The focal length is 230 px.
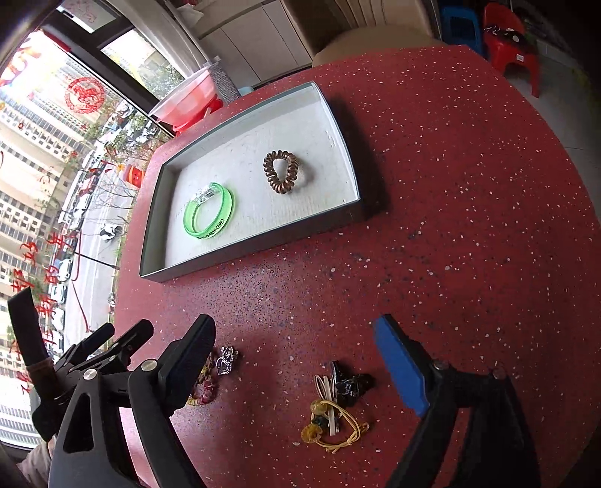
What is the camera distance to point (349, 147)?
9.04 inches

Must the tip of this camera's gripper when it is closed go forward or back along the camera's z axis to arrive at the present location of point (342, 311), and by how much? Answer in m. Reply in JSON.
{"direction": "forward", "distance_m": 0.054}

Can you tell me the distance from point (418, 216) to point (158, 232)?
34.2cm

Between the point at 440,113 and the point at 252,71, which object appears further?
the point at 252,71

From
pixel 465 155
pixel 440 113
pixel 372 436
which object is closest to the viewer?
pixel 372 436

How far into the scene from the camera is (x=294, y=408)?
0.171m

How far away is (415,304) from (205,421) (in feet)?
0.822

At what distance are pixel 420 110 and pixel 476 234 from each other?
0.549 ft

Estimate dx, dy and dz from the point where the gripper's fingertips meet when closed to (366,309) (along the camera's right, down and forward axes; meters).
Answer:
(0.057, 0.006, 0.046)

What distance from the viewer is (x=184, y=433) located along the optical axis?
8.05 inches

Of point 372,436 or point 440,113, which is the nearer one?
point 372,436

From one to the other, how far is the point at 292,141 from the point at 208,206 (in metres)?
0.138

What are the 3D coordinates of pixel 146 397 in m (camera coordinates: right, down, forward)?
(-0.048, 0.046, 0.053)

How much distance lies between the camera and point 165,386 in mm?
63

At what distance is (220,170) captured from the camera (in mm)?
303

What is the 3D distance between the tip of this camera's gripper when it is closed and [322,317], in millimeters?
65

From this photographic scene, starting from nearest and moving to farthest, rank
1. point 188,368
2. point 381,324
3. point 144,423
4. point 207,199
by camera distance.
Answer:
point 144,423, point 188,368, point 381,324, point 207,199

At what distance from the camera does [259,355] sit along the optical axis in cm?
20.0

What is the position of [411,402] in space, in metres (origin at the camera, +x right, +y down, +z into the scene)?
(0.044, 0.055, 0.065)

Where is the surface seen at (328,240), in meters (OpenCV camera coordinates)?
(0.031, -0.014, 0.208)

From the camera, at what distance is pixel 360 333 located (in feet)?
0.563

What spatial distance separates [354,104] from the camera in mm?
249

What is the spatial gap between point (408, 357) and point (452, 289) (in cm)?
11.0

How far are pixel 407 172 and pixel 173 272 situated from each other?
28.5 centimetres

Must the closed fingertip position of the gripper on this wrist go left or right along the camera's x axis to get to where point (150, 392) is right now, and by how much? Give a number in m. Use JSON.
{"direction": "left", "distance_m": 0.049}

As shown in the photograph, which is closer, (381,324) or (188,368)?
(188,368)

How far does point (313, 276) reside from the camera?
20.3cm
